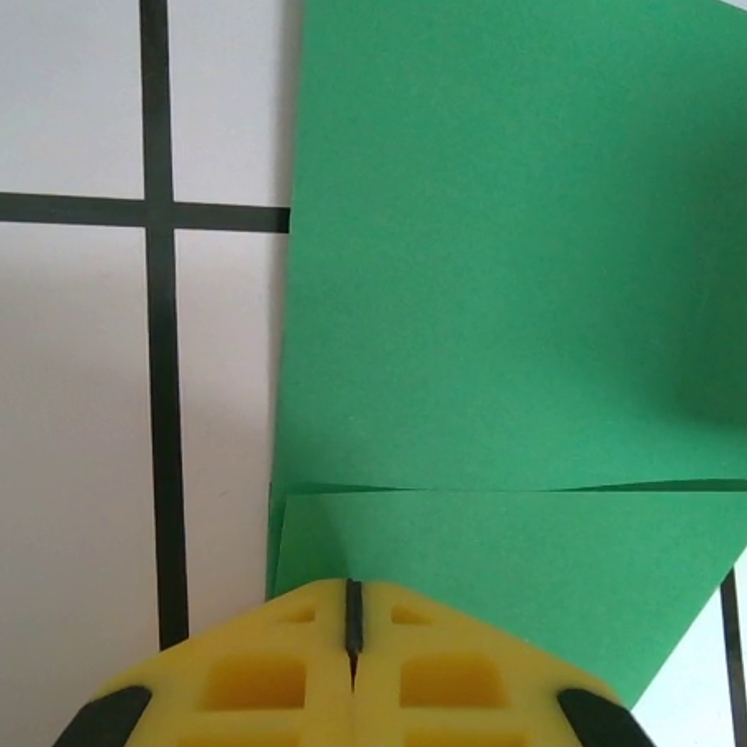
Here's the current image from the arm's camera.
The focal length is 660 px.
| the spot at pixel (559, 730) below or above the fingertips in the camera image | below |
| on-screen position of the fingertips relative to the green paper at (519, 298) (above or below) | below |
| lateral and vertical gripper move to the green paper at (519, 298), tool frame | 0.028 meters right, 0.035 meters up |
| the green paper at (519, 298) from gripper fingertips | 0.058 meters |
